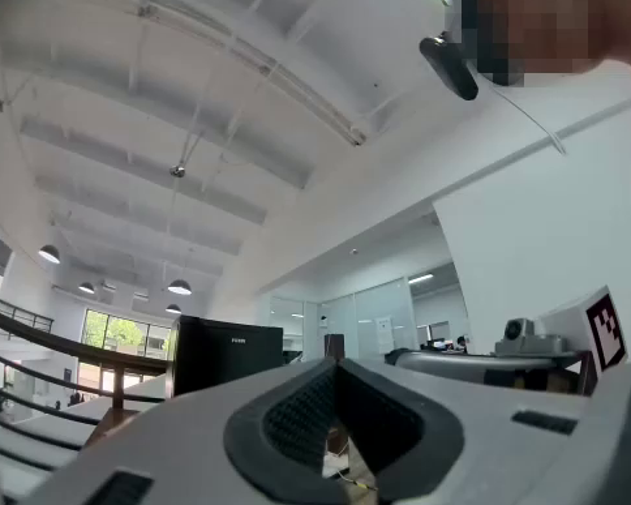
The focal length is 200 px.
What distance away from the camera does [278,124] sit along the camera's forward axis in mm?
2391

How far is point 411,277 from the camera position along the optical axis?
347.3 cm

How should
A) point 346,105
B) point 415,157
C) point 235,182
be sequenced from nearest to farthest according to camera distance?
point 415,157 → point 346,105 → point 235,182

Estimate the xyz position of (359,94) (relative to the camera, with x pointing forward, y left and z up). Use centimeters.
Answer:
(186.5, -44.3, 178.2)

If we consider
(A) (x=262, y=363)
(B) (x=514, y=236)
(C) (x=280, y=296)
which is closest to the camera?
(A) (x=262, y=363)

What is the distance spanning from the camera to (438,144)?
1440 millimetres

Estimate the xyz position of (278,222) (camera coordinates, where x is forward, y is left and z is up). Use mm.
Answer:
(3518, 666, 539)

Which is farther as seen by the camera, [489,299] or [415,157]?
[415,157]

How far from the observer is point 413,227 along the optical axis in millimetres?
3612

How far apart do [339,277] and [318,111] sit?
3.591m

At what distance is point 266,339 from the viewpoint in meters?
0.767

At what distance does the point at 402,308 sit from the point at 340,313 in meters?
1.548

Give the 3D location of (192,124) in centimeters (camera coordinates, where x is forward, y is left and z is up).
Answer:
(173.3, 130.3, 133.7)

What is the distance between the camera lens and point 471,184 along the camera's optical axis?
1179 mm

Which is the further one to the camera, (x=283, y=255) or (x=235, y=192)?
(x=235, y=192)

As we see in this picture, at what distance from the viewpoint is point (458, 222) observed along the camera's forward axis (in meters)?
1.204

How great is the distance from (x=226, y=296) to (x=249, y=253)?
1511mm

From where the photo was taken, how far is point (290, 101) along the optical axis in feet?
6.894

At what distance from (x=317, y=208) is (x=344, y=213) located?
588mm

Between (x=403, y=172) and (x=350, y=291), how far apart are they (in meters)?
3.191

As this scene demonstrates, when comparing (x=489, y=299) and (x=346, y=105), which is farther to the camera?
(x=346, y=105)

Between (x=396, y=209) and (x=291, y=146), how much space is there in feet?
6.287

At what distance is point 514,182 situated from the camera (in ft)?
3.029
